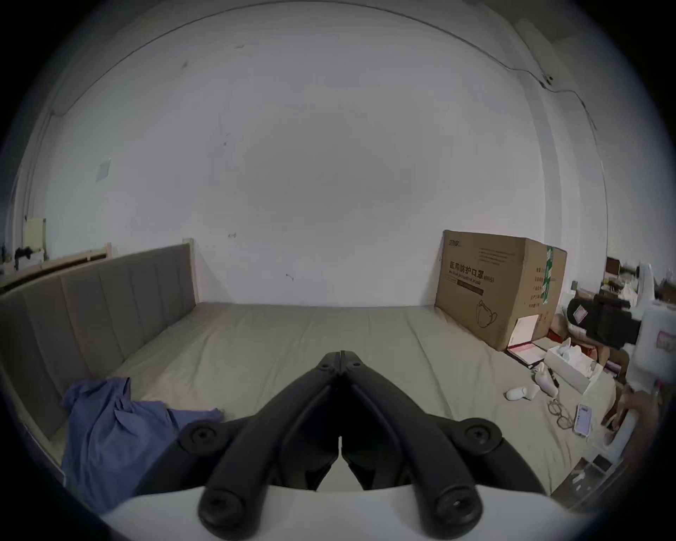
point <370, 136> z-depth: 97 centimeters
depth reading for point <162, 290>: 67 centimeters
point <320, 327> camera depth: 88 centimeters
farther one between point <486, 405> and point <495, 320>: point <495, 320>
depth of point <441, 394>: 46 centimeters
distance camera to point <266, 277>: 107 centimeters
